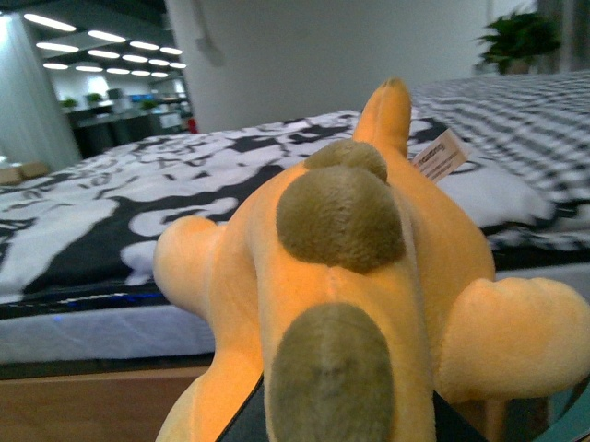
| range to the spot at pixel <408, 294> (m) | 0.069 |
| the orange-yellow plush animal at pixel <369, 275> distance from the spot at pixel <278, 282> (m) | 0.017 |
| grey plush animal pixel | Not in this picture. |
